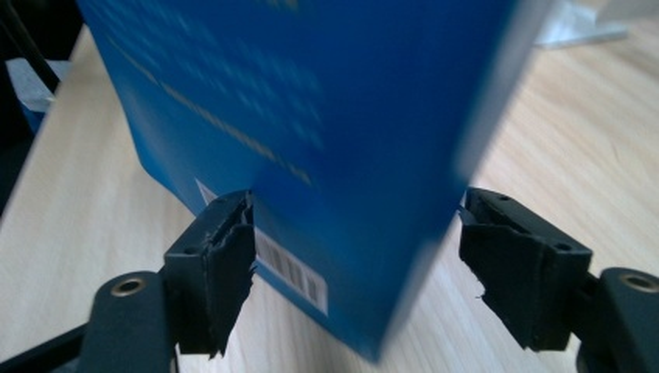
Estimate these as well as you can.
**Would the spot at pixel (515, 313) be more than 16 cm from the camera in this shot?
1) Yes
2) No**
2) No

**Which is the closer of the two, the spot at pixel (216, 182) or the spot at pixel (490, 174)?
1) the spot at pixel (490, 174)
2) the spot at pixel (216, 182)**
2) the spot at pixel (216, 182)

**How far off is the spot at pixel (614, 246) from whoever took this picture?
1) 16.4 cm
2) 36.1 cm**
1) 16.4 cm

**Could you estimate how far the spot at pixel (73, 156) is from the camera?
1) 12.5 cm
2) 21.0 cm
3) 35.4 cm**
2) 21.0 cm

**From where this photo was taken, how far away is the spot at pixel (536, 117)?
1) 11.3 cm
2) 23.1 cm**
2) 23.1 cm

